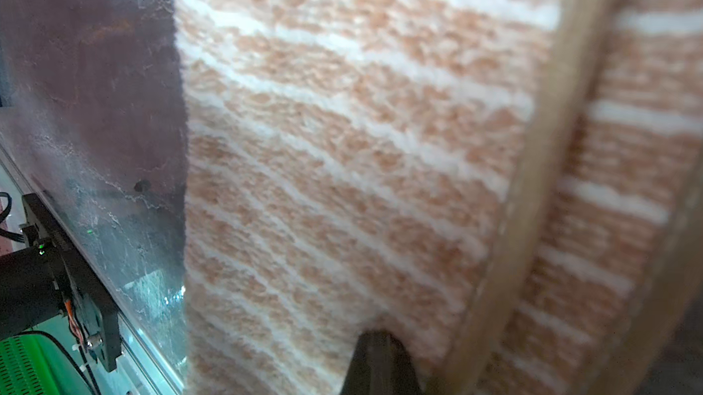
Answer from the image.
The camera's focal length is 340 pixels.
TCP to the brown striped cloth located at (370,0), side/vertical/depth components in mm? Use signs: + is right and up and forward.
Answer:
(-2, 85, 14)
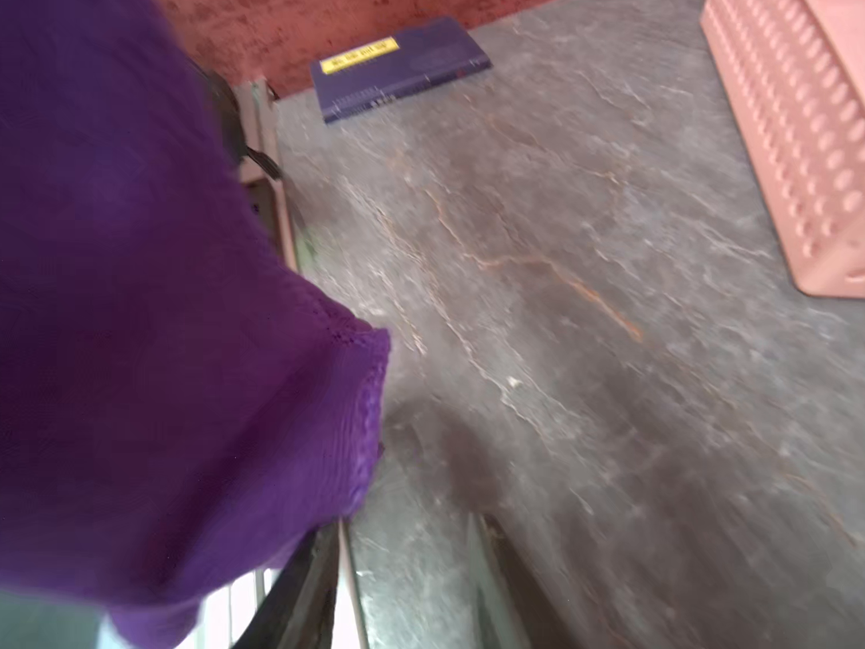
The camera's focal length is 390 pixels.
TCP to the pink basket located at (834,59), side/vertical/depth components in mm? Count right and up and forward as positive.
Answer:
(227, 112, 176)
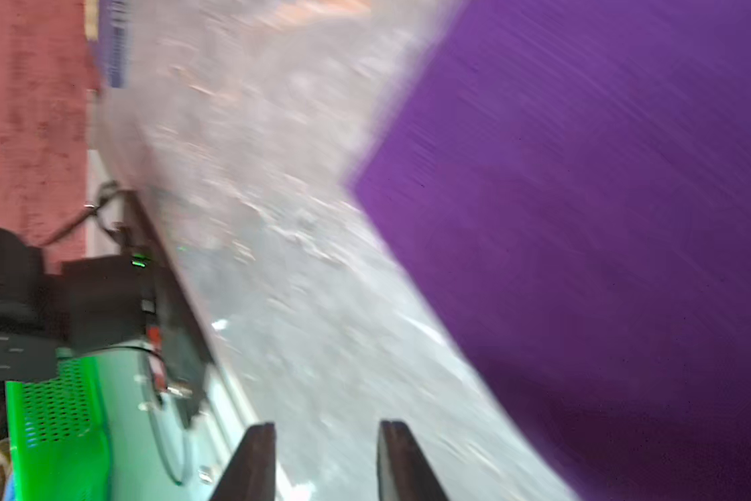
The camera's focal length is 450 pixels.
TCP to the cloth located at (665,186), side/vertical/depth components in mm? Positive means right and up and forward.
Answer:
(63, 52, 13)
